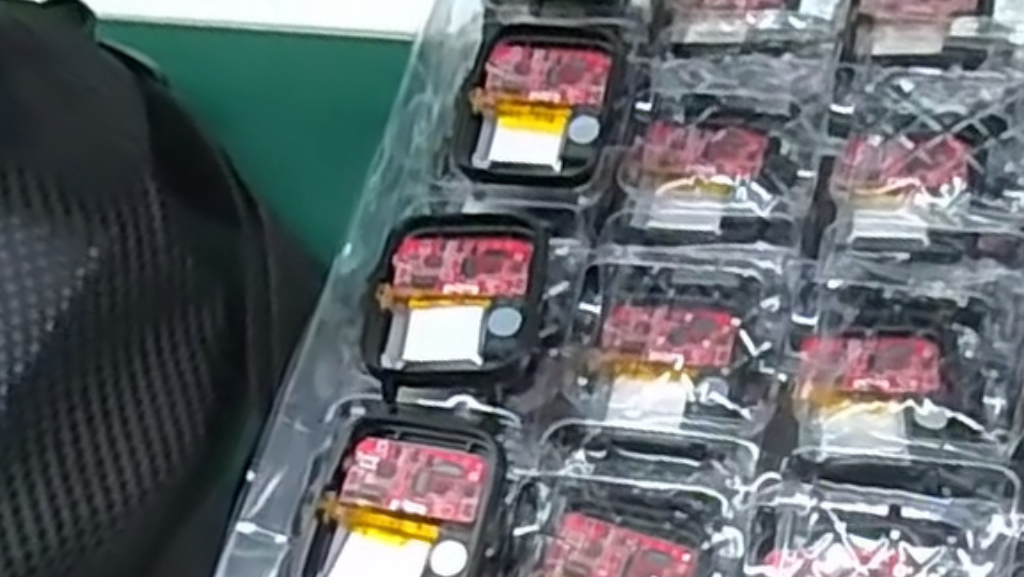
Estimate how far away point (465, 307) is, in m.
0.245
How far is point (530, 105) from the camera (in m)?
0.272
